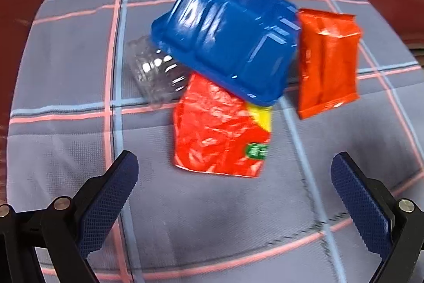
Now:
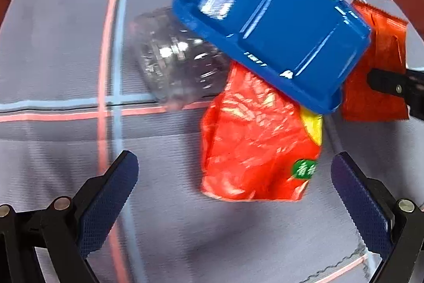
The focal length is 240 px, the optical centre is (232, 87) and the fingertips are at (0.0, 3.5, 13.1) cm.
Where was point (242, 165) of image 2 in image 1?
[201, 144]
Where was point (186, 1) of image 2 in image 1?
[160, 29]
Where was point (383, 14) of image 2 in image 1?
[337, 19]
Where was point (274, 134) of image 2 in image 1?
[225, 121]
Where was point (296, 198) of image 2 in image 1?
[253, 174]
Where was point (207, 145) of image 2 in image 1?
[178, 131]
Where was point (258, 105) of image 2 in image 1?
[210, 100]
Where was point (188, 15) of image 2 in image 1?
[161, 40]
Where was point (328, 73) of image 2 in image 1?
[263, 74]
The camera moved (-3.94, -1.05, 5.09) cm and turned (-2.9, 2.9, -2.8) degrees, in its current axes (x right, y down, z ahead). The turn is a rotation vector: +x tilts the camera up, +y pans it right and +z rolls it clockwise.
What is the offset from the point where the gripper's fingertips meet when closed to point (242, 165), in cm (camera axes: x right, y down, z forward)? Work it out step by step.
Same point in image 1: (201, 144)
Lens distortion: small
Corrected for the turn = (201, 144) rotated by (2.9, -2.9, 2.8) degrees = (186, 130)
Parallax in x = 186 - 242 = -56 px
Pixels from centre = 186 - 232 = -46 px
Depth = (focal length * move right - pixels from centre * move ahead) / parallax = (240 * (-3.94) - (-46) * 5.09) / (-56) = (-945.6 - (-234.14)) / (-56) = -711.46 / (-56) = 12.7 cm
Right of the camera: about 0.5 cm
Down from the camera: about 4.3 cm
From the fingertips = (right, down, depth) - fingertips = (0.5, 4.3, 12.7) - (0.0, 3.5, 13.1) = (0.5, 0.8, -0.4) cm
Between the fingers? yes
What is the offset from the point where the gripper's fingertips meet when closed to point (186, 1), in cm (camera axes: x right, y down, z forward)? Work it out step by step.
Same point in image 1: (160, 29)
Lens distortion: too large to triangulate
Estimated depth: about 12.1 cm
Right of the camera: about -2.5 cm
Down from the camera: about -4.6 cm
From the fingertips = (right, down, depth) - fingertips = (-2.5, -4.6, 12.1) - (0.0, 3.5, 13.1) = (-2.5, -8.1, -1.0) cm
Between the fingers? no
